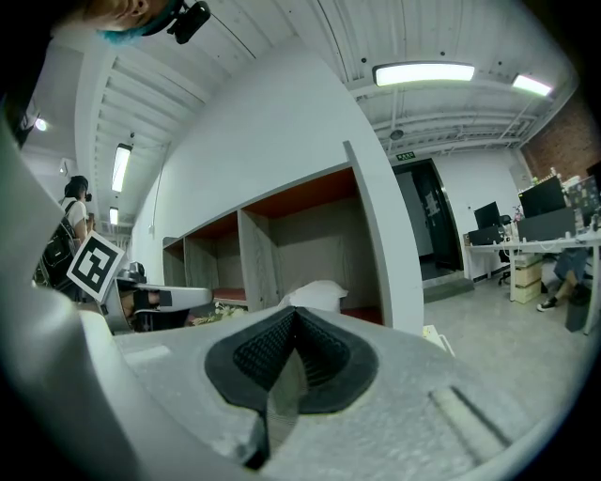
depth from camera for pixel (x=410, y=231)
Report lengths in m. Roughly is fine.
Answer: About 0.26 m from the camera.
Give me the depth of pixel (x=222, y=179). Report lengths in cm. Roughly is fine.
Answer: Approximately 55 cm.
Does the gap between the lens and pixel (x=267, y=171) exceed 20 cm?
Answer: yes
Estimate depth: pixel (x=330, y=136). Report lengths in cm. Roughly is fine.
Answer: It's 36 cm away.
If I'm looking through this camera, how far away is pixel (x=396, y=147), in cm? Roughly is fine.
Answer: It's roughly 207 cm from the lens.
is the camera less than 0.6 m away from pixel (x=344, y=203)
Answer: yes
